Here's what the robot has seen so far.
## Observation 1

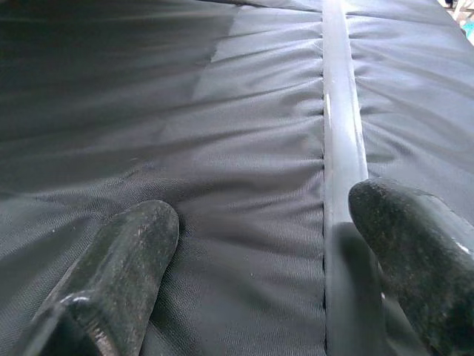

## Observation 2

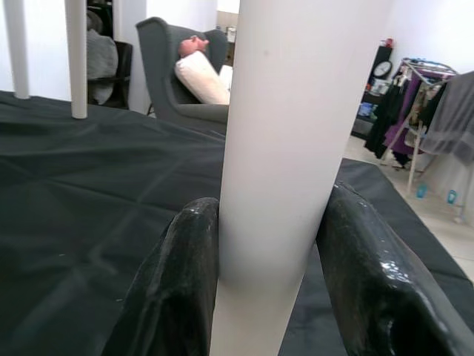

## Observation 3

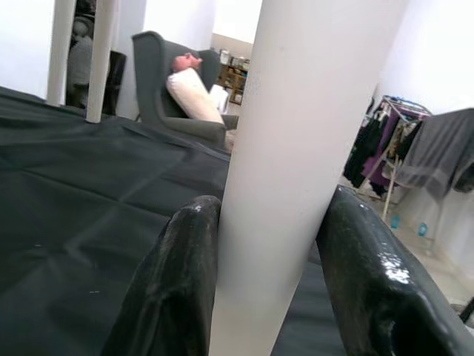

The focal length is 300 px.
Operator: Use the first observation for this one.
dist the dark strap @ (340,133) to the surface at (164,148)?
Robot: Best guess: 8.1 cm.
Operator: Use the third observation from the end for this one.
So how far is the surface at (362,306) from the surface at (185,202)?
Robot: Looks like 7.0 cm.
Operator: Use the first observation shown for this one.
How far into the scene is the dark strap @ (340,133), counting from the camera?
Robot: It's about 13.9 cm away.
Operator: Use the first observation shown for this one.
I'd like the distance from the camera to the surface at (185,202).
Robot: Roughly 11.5 cm.
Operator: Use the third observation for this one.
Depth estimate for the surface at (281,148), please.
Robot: It's roughly 7.3 cm from the lens.
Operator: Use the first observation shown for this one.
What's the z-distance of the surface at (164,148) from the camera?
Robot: Its depth is about 13.3 cm.
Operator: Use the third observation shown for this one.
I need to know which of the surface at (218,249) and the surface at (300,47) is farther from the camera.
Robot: The more distant is the surface at (218,249).
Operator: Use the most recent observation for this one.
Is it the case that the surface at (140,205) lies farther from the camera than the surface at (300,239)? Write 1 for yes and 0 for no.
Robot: 1
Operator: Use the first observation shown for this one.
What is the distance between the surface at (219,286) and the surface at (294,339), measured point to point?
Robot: They're about 2.6 cm apart.
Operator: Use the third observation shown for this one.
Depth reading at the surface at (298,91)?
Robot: It's 6.9 cm away.
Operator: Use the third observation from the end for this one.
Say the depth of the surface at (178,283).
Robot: Its depth is about 9.4 cm.
